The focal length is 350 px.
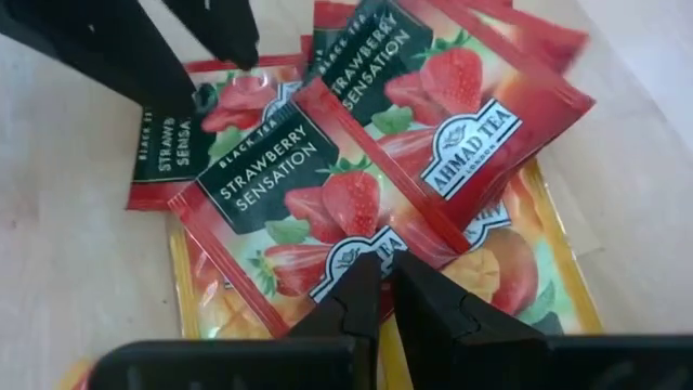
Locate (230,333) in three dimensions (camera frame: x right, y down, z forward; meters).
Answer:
(-0.036, 0.040, 0.104)

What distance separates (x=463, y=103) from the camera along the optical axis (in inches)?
4.23

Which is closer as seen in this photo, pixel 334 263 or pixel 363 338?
pixel 363 338

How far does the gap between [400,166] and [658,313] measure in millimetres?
87

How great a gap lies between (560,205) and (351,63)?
0.275 feet

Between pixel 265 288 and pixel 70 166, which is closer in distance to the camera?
pixel 265 288

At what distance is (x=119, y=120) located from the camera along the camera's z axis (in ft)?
0.455

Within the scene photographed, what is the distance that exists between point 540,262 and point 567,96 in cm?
5.0

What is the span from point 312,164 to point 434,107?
42mm

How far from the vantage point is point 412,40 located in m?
0.114

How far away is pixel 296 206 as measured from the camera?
0.109 m

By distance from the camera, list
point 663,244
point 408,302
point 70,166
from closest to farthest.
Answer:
point 408,302, point 663,244, point 70,166

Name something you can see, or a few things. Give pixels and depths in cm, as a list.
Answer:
- orange-yellow mango sachet (509, 272): 10.3 cm
- red foil strawberry sachet (326, 195): 10.9 cm

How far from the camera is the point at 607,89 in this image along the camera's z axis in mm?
128

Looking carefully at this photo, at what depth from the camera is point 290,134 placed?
0.116m

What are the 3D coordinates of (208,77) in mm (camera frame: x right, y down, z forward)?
(-55, -48, 136)

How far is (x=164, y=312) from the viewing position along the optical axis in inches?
4.41

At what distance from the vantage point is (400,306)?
94 mm
